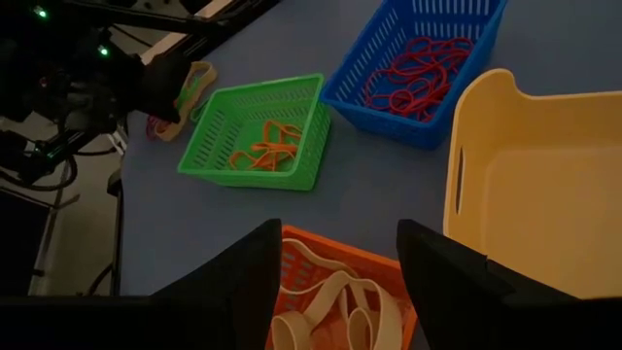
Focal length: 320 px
**Question:** How far left or right of the fingertips is the yellow basket seen at (535, 194) (mm)? Positive means right.
**Answer:** 149

**Question:** Distance of the green basket seen at (279, 100) from the gripper fingertips (mm)?
**Answer:** 266

**Question:** The blue basket seen at (443, 19): left or right of the hand?
**Answer:** right

**Question:** Camera view: the orange basket seen at (379, 268) left or right of the gripper?
**Answer:** right

